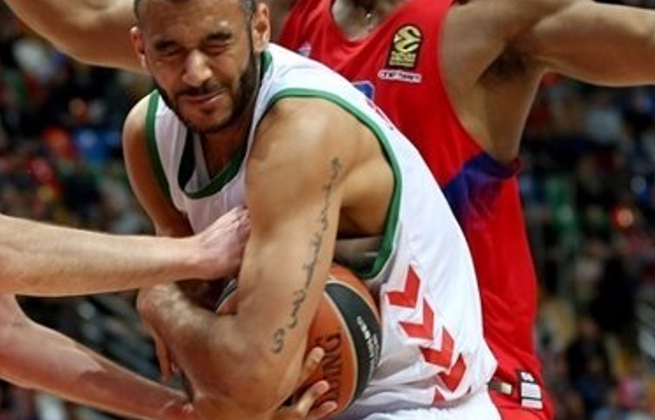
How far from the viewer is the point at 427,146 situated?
4.98 meters

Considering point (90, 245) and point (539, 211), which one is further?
point (539, 211)

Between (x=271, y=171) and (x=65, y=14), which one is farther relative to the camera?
(x=65, y=14)

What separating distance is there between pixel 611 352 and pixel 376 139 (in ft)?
45.7

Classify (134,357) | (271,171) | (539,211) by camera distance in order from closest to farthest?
(271,171)
(134,357)
(539,211)

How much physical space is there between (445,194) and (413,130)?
21 centimetres

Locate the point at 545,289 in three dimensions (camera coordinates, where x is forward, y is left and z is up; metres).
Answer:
(18.37, -2.26, -0.82)

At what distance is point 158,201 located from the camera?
14.9 ft

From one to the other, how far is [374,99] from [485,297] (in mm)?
652

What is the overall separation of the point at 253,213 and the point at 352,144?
282 millimetres

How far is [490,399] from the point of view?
4.64 metres

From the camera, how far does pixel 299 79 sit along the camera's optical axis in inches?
163

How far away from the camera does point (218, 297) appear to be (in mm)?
4261

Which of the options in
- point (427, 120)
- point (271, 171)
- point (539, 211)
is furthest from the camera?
point (539, 211)

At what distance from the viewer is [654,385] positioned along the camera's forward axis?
702 inches

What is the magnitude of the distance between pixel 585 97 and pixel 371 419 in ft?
60.3

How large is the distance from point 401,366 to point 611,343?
45.5 ft

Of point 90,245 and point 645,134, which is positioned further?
point 645,134

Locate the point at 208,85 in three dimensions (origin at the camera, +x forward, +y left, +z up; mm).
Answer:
(4060, 278, 291)

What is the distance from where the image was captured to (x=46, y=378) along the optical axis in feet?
15.6

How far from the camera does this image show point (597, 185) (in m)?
19.9

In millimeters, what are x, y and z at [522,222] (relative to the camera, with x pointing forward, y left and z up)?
(5185, -573, -35)

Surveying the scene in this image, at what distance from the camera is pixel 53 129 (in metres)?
17.7
